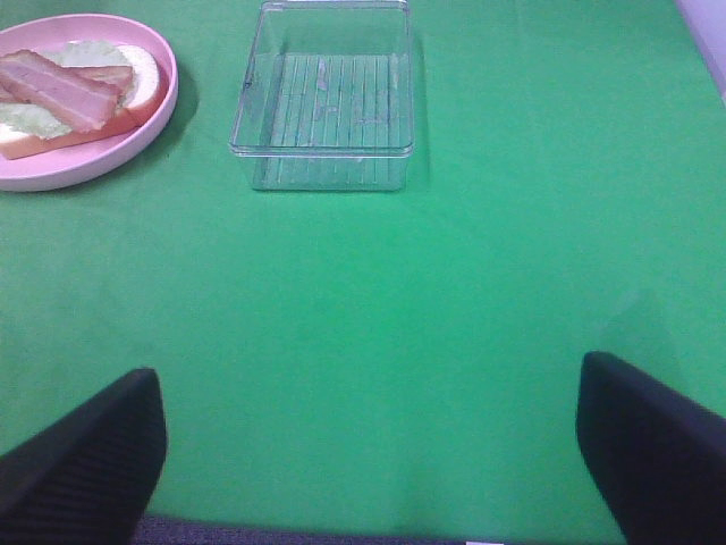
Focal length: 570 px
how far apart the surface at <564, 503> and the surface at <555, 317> 11.5 centimetres
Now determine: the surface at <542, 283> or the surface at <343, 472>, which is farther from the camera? the surface at <542, 283>
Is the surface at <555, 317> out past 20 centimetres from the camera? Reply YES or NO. YES
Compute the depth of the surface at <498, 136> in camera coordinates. 47.5 centimetres
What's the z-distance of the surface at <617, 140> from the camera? 46.9 centimetres
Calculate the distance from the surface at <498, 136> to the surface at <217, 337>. 27.8 centimetres
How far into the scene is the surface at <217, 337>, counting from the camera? 37.0 centimetres
